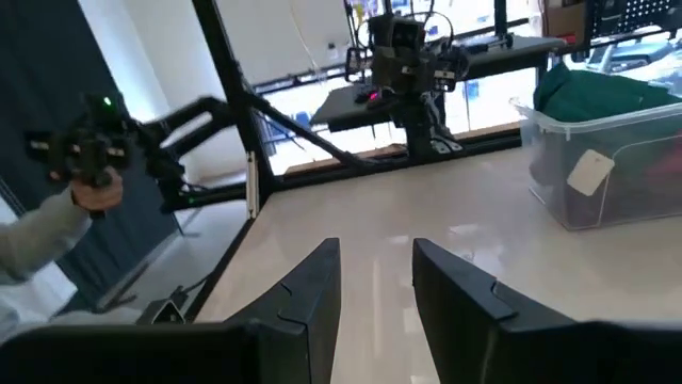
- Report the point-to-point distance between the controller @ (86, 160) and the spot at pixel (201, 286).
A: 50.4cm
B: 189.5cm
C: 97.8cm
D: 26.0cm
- D
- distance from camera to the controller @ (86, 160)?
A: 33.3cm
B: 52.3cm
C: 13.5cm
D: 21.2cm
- B
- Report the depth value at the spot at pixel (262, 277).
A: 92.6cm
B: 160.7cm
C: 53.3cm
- C
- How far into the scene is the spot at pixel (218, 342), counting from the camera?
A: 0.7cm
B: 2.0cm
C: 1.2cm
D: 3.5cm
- D
